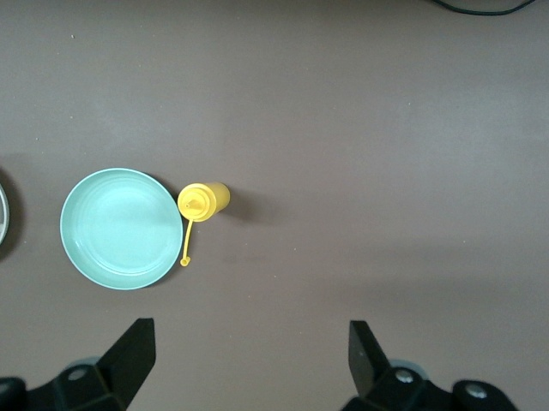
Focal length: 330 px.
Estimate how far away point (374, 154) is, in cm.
53.4
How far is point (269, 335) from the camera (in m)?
0.57
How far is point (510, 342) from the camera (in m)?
0.57
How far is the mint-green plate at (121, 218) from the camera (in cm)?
53.3
